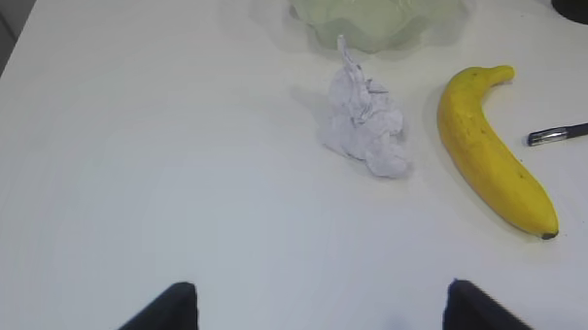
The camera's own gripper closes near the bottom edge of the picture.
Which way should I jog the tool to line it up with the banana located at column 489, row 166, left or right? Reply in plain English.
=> The banana located at column 489, row 166 is positioned to the gripper's right.
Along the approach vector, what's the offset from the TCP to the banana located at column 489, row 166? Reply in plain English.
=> In the gripper's forward direction, the gap from the tips to the banana located at column 489, row 166 measures 267 millimeters.
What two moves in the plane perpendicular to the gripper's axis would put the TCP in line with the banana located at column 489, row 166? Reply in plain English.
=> The in-plane displacement from the gripper axis to the banana located at column 489, row 166 amounts to 139 millimeters right and 49 millimeters down.
